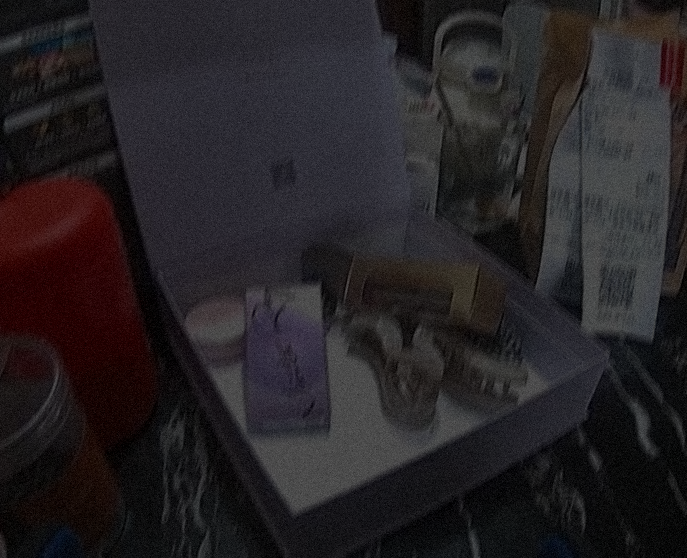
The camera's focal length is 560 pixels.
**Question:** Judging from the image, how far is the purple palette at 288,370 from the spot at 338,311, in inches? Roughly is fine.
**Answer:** 3 in

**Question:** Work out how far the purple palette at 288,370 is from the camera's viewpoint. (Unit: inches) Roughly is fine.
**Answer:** 13 in

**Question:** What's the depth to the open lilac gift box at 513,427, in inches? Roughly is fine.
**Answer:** 11 in

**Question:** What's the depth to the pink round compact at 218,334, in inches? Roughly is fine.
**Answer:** 15 in

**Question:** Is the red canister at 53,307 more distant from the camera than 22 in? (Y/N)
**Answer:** N

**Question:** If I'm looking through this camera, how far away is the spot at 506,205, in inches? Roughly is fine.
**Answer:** 21 in

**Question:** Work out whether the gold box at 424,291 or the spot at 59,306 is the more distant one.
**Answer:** the gold box at 424,291

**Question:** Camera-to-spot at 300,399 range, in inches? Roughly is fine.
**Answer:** 13 in

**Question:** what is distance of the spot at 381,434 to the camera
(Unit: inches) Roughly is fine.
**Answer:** 13 in

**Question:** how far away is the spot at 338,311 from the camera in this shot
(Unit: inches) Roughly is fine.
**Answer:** 16 in

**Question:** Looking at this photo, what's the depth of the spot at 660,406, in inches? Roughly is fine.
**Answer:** 14 in

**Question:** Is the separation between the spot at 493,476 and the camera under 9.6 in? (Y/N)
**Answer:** N

